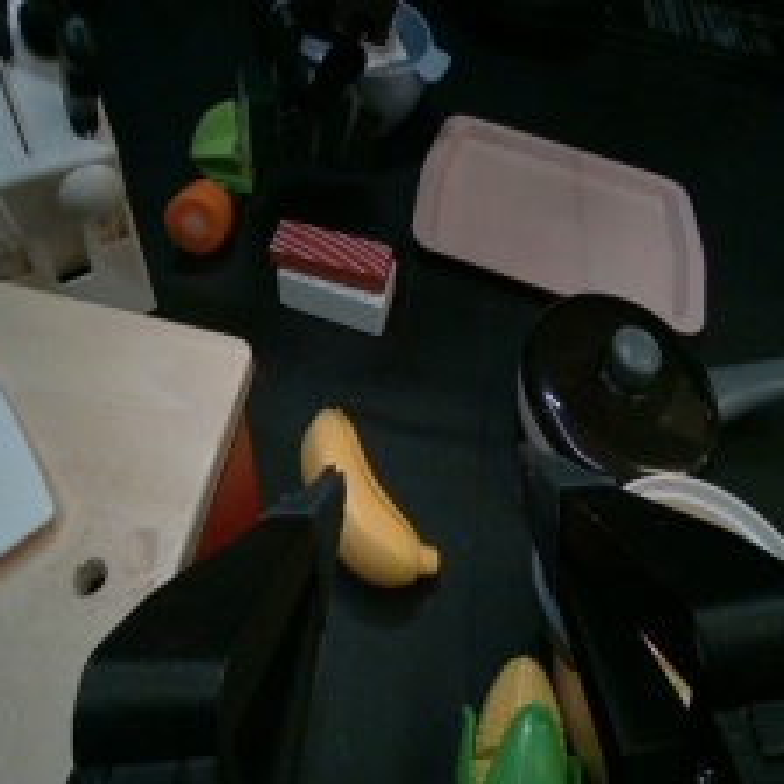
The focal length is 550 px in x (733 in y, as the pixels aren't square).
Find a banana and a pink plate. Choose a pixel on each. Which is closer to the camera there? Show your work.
Banana: at (372, 498), depth ≈ 28.2 cm
Pink plate: at (565, 218), depth ≈ 47.6 cm
Comparison: 28.2 < 47.6
Closer to the camera: banana
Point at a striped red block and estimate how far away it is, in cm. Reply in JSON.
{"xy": [334, 271], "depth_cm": 36.7}
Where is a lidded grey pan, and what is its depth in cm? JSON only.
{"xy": [638, 390], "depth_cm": 30.7}
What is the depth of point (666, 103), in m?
0.60
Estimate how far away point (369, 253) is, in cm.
37.2
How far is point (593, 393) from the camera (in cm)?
31.0
